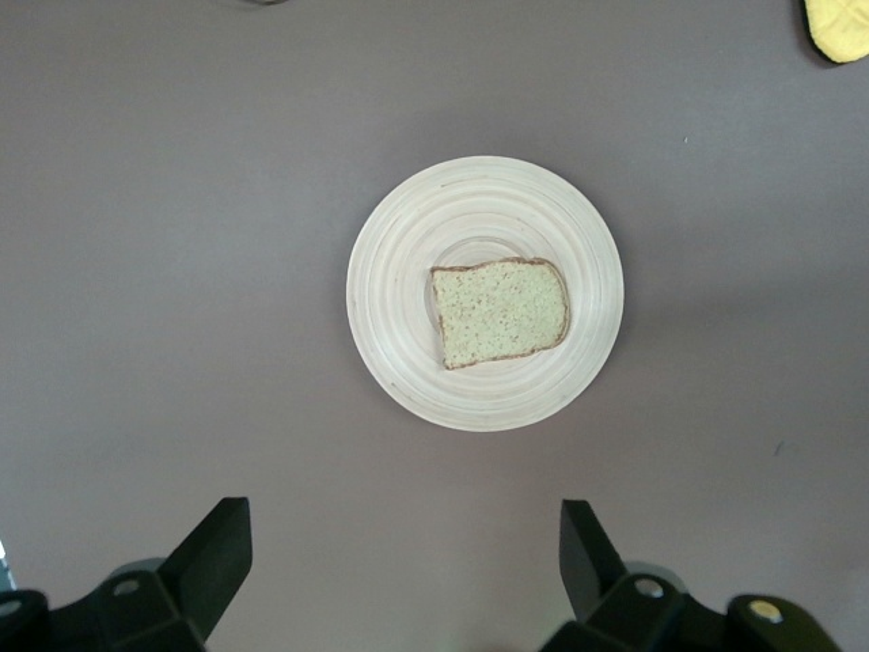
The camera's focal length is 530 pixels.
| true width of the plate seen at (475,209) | 30 centimetres |
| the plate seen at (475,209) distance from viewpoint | 58 centimetres |
